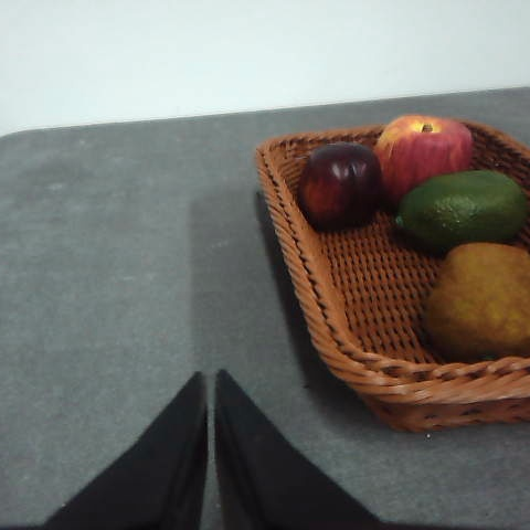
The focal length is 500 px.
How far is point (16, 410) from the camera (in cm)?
27.2
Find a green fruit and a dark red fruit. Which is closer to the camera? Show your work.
Green fruit: at (466, 207), depth ≈ 31.8 cm
Dark red fruit: at (339, 193), depth ≈ 35.6 cm
Compare the depths: 31.8 < 35.6
Closer: green fruit
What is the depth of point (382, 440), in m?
0.240
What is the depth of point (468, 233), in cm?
32.0
